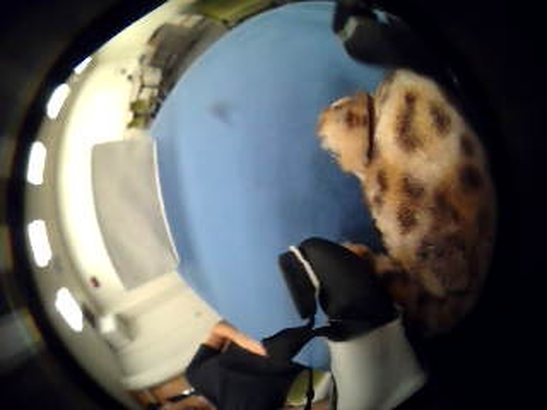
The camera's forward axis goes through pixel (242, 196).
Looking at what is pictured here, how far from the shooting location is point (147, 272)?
22.7 cm
